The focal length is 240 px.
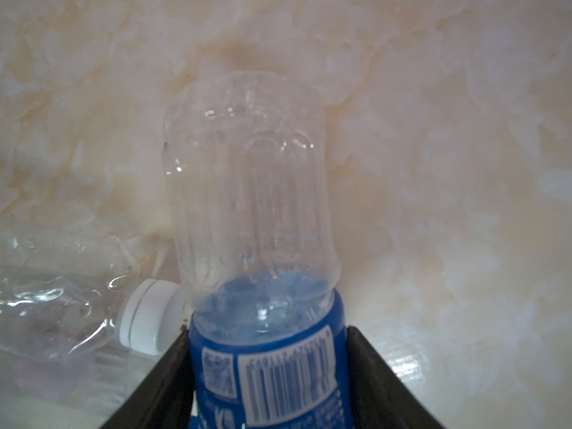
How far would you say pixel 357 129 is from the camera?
127 mm

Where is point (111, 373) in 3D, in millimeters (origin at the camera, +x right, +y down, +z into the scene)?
(-104, 88, 140)

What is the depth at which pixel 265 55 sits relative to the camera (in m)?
0.128

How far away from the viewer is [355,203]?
0.424 ft

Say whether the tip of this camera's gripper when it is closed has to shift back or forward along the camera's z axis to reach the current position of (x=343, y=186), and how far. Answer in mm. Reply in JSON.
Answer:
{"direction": "forward", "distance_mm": 33}

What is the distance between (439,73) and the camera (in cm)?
12.3

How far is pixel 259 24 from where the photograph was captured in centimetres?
12.8

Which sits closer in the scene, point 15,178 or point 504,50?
point 504,50

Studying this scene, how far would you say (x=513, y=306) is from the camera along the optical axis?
12.6 cm

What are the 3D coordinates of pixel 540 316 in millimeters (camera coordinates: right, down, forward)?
(121, 45, 126)

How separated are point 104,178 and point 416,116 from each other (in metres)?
0.179

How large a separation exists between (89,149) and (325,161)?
0.142 m

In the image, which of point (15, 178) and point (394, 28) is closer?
point (394, 28)

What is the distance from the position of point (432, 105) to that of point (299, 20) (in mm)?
81

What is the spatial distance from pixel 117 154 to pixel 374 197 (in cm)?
15.0

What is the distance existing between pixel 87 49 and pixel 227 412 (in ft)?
0.632

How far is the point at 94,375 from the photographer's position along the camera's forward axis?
0.464 feet

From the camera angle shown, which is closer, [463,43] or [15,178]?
[463,43]

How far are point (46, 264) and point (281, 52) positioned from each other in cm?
18.8

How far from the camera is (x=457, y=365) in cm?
13.0

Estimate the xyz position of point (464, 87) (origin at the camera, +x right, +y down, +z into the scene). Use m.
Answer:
(0.087, -0.059, 0.122)

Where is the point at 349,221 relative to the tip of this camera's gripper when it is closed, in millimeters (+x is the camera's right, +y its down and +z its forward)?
(41, -43, 34)

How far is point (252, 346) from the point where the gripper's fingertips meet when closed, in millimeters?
37

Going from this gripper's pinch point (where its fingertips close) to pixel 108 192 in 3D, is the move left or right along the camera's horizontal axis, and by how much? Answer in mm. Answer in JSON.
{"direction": "left", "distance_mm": 100}

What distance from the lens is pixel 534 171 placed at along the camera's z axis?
122mm
